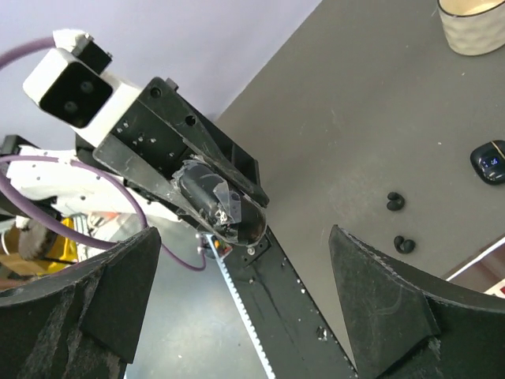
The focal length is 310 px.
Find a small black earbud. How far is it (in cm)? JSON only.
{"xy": [404, 246], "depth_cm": 41.0}
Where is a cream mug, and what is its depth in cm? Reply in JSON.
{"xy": [472, 23], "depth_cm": 37.5}
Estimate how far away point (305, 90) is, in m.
0.601
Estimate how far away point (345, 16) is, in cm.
59.4
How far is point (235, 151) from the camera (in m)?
0.242
